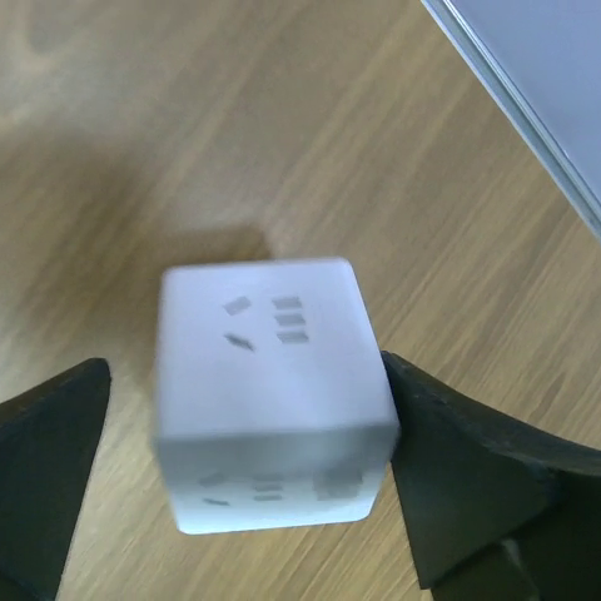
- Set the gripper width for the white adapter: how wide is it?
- Around 5.6 cm, I'd say.
